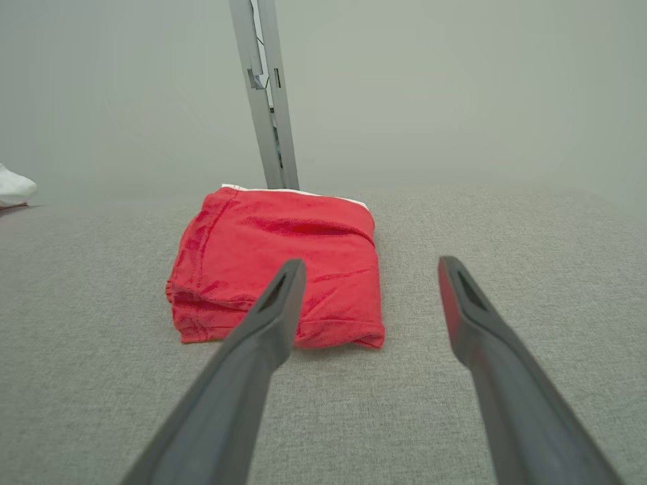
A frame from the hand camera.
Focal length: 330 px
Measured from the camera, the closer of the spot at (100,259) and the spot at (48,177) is the spot at (100,259).
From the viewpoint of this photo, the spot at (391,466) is 16.9 cm away.
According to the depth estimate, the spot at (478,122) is 67.7 cm from the camera.
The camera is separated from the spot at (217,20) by 63.4 cm.
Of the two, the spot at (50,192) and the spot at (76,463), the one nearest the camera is the spot at (76,463).
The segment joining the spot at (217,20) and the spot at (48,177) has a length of 56.8 cm.
